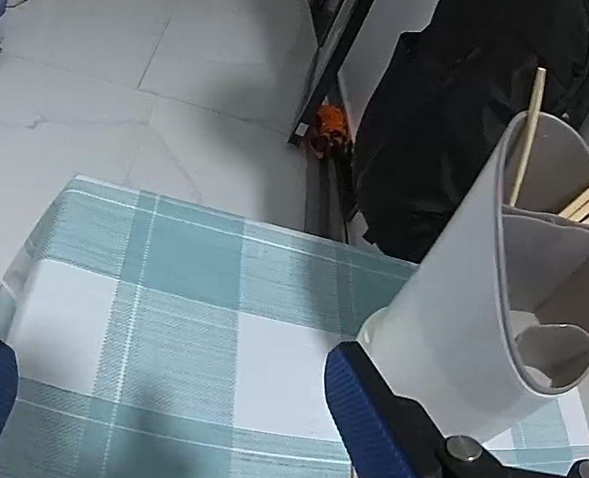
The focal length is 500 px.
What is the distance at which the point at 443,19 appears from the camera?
56.2 centimetres

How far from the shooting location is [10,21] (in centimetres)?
111.0

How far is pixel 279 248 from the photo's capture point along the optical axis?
0.340m

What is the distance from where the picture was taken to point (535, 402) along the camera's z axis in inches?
8.31

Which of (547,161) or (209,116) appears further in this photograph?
(209,116)

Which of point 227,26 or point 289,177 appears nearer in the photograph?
point 289,177

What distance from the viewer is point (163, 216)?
31.1cm

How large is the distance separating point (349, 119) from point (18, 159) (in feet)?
2.670

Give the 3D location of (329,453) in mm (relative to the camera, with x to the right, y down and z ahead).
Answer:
(24, 116, 255)

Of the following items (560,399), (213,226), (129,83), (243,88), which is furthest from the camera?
(243,88)

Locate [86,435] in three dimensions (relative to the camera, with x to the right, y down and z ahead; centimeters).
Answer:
(-9.1, 9.2, 20.1)

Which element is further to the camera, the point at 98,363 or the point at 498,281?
the point at 98,363

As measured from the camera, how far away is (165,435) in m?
0.220

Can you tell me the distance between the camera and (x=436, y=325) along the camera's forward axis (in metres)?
0.230

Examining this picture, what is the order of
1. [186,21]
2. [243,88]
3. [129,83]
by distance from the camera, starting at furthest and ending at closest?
[186,21], [243,88], [129,83]

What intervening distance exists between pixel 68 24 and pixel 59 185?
67.2cm

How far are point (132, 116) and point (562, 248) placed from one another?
3.243 ft

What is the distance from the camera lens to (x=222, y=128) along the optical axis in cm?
114.4

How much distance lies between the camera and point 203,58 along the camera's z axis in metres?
1.346

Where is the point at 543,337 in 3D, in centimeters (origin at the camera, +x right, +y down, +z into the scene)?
(12.7, 4.7, 22.2)

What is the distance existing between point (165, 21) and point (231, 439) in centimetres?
148.2

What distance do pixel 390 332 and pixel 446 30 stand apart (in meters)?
0.441

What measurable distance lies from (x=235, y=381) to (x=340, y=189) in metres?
0.856
